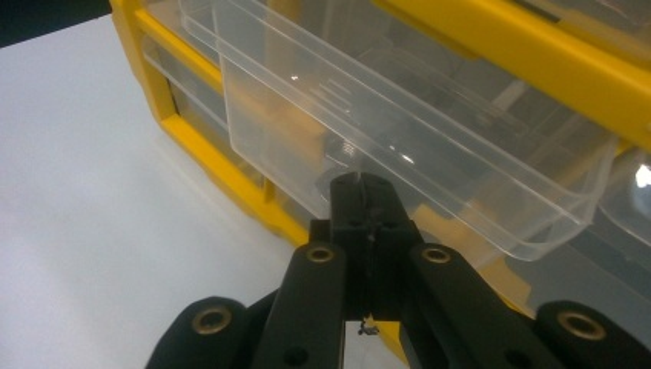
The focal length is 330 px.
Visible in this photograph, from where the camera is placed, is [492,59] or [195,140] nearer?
[492,59]

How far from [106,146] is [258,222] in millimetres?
154

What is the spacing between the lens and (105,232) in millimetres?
251

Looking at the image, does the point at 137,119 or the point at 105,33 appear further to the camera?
the point at 105,33

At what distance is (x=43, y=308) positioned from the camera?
0.22 m

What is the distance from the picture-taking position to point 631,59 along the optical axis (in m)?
0.07

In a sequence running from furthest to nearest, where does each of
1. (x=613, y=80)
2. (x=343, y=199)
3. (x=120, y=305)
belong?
(x=120, y=305)
(x=343, y=199)
(x=613, y=80)

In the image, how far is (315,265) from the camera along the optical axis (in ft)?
0.23

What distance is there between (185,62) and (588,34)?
0.20 meters

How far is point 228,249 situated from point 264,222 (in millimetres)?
37

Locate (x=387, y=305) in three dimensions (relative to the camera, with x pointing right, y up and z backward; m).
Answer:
(0.016, -0.030, -0.083)

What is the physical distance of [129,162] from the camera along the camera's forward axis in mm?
288

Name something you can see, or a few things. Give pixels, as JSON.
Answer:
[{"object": "clear drawer", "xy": [399, 129]}]

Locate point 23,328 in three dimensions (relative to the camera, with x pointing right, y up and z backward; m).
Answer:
(-0.191, -0.091, -0.210)

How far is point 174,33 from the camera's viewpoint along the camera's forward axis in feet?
0.67

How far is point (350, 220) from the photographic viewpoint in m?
0.09

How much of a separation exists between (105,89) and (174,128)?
110 mm

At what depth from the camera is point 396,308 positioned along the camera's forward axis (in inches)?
3.27
